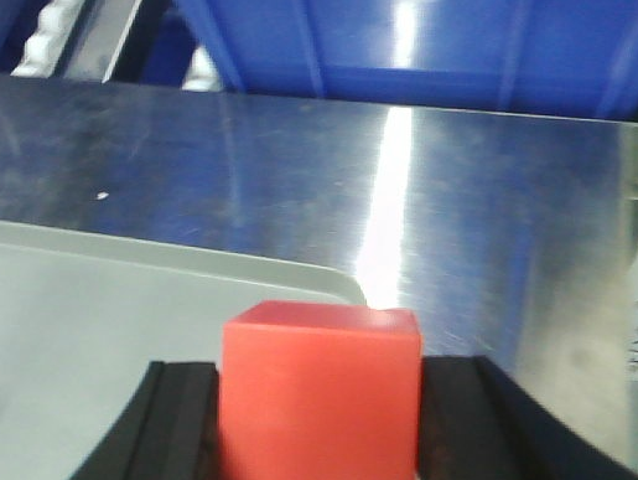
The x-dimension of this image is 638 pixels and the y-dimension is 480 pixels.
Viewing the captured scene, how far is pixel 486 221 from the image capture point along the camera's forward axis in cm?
38.4

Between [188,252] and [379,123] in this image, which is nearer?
[188,252]

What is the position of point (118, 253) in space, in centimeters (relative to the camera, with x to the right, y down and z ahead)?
(-12.8, 0.9, 39.2)

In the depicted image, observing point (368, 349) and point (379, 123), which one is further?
point (379, 123)

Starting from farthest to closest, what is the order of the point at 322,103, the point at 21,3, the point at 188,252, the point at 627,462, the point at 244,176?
the point at 21,3 > the point at 322,103 > the point at 244,176 > the point at 188,252 > the point at 627,462

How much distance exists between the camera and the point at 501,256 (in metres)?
0.370

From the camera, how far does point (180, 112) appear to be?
1.547 feet

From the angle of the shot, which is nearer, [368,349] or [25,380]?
[368,349]

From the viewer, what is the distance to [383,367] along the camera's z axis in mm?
101

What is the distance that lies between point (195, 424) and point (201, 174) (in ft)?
1.159

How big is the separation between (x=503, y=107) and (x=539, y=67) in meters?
0.043

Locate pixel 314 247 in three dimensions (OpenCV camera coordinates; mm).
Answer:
(-3, 5, 389)

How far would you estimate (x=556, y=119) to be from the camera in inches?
16.58

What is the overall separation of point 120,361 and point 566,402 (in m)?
0.251

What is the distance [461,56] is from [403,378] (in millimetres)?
337

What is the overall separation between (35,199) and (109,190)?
0.055m

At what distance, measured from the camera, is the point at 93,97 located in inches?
19.42

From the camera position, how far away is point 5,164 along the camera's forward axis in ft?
1.526

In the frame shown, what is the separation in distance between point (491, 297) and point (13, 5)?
0.510 m

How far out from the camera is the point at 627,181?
15.36 inches

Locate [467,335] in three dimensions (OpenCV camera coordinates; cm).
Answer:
(8.3, 5.3, 34.6)

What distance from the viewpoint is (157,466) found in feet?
0.283

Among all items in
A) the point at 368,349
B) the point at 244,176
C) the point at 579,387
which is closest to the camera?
the point at 368,349
